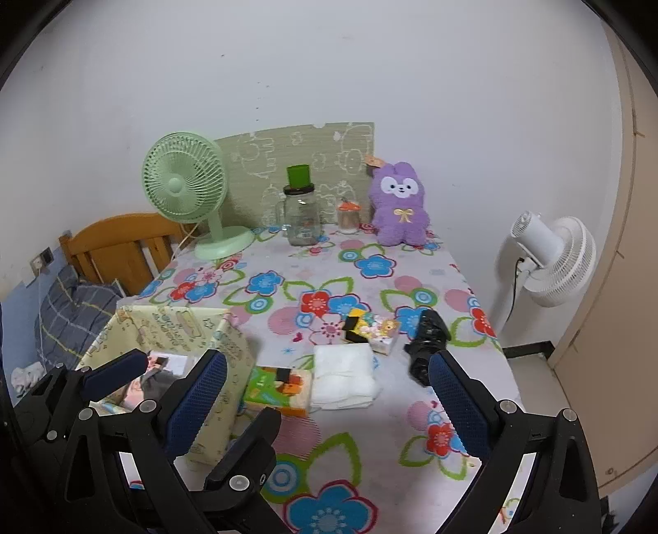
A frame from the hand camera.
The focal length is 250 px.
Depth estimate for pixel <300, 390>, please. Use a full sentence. The estimated depth of pixel <300, 390> from the camera is 25.9 cm.
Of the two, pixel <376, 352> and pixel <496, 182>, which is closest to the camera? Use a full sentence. Pixel <376, 352> and pixel <496, 182> differ in depth, and the closer of them is pixel <376, 352>.
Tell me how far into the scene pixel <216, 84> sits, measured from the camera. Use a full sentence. The range from the camera to pixel <216, 84> is 48.4 cm.
